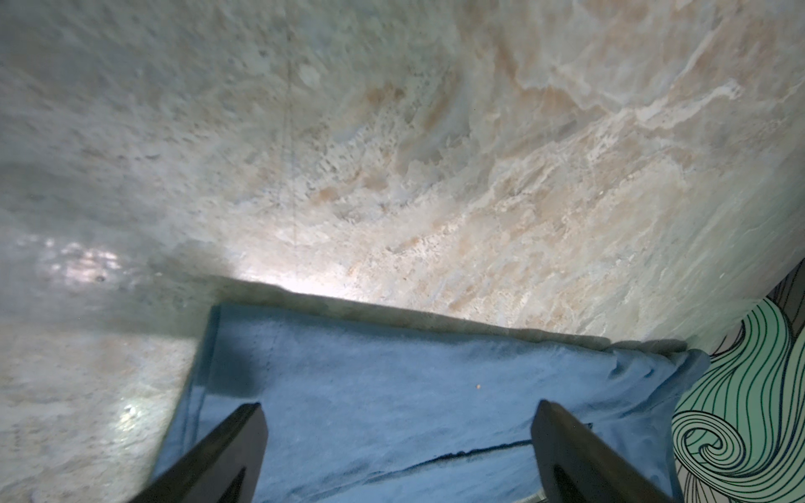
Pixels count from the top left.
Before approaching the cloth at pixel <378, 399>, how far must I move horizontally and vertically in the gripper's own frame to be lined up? Left by 0.010 metres, then down by 0.043 metres.
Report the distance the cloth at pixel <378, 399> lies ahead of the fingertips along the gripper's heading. Around 0.038 metres.
